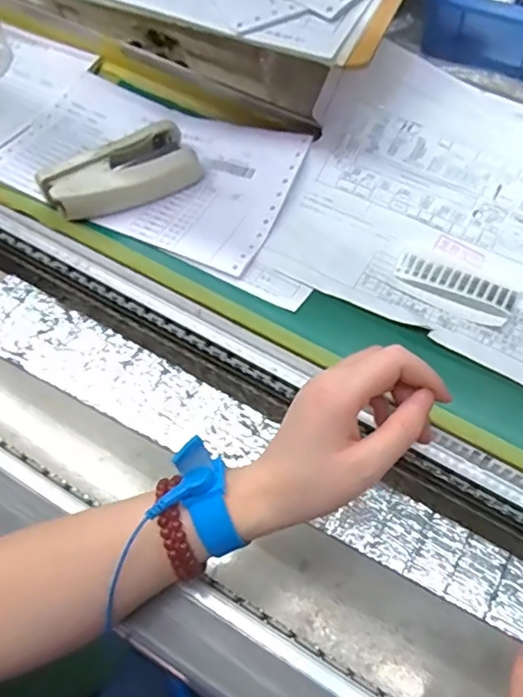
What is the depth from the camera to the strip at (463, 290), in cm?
41.1
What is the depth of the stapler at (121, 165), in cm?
45.7
